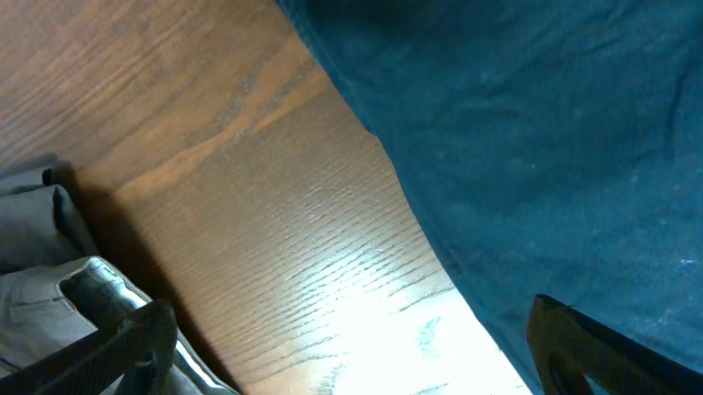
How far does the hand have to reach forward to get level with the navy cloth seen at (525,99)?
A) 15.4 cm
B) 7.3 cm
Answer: A
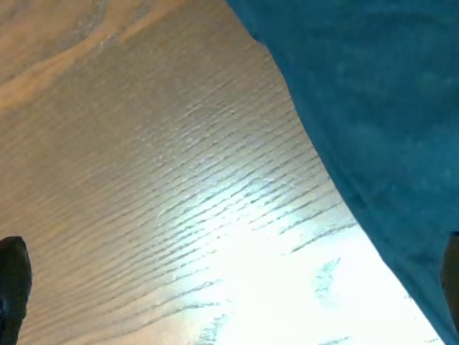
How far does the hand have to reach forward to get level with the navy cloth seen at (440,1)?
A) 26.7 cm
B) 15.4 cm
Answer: B
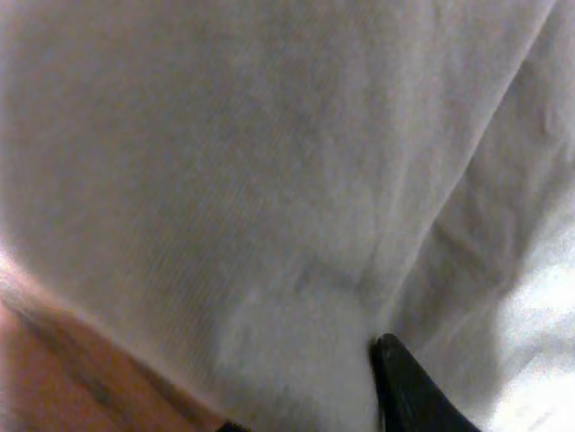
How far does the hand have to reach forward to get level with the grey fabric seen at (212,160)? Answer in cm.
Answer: 0.7 cm
